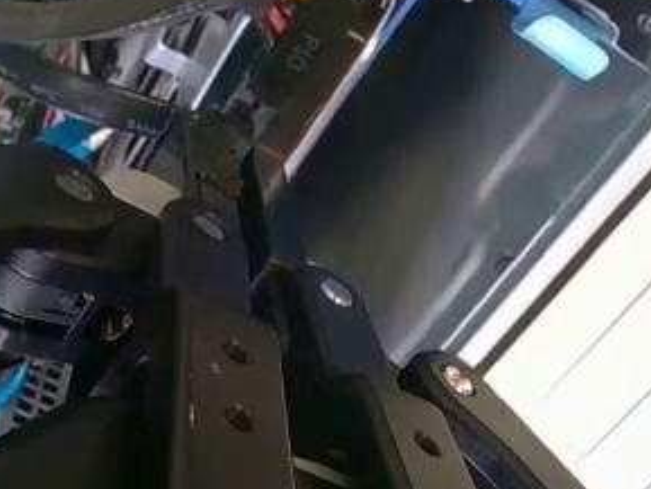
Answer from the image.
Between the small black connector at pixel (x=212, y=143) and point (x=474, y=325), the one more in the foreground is the small black connector at pixel (x=212, y=143).
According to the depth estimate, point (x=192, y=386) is 0.083 metres from the camera.
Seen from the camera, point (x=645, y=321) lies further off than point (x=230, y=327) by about 0.304 metres.
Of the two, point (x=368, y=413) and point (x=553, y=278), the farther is point (x=553, y=278).
